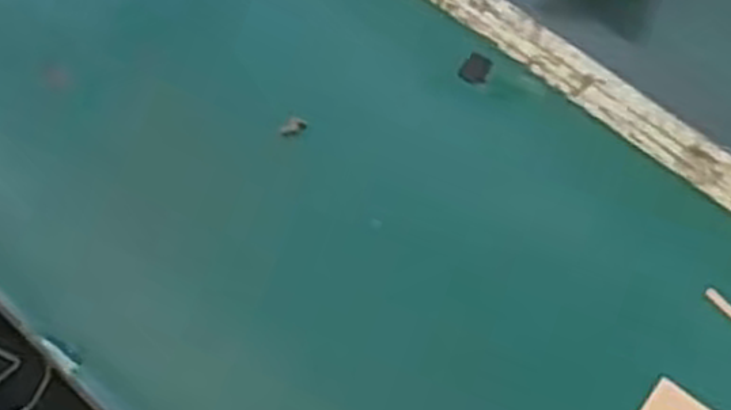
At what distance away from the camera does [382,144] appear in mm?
710

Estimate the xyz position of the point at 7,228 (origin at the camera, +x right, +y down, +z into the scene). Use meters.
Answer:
(-0.217, 0.014, 0.685)

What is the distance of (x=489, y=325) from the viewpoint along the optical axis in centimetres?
68.1

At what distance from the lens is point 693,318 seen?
652mm

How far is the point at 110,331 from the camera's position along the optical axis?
0.66 m

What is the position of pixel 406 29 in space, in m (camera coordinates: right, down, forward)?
(0.030, -0.123, 0.755)

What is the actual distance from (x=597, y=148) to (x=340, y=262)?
18.4cm

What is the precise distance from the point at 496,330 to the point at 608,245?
0.291 ft

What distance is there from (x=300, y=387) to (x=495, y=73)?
0.803ft

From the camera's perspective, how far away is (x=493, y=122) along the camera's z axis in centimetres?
71.6

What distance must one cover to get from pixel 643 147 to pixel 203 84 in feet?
0.98

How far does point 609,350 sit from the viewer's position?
66.0 centimetres

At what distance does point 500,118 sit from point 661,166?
110mm

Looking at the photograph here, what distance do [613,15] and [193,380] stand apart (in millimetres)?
398

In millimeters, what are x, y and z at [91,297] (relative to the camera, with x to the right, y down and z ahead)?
(-162, 55, 666)

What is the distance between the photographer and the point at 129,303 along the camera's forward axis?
668mm

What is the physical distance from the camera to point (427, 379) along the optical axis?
26.75 inches

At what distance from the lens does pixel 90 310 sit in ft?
2.17
